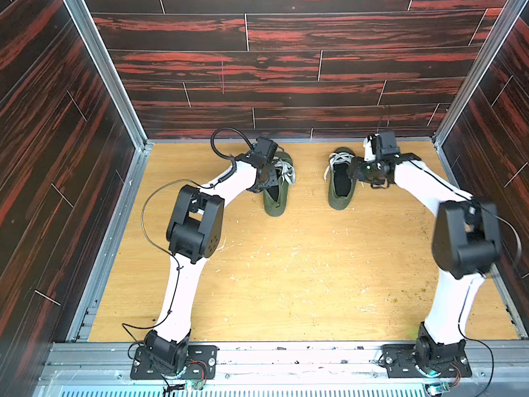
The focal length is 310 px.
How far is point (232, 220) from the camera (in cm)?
100.6
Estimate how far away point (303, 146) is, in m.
1.21
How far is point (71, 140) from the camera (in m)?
0.85
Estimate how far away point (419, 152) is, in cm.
118.6
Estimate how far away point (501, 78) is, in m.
0.92
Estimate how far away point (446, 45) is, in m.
0.95
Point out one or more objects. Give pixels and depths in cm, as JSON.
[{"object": "front aluminium frame rail", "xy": [245, 369], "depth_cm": 75.2}]
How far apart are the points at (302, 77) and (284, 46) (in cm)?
12.4
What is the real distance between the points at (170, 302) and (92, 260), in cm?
47.2
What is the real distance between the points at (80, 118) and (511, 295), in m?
1.33
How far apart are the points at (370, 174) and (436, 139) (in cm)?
55.8
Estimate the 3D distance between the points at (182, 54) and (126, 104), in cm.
30.1
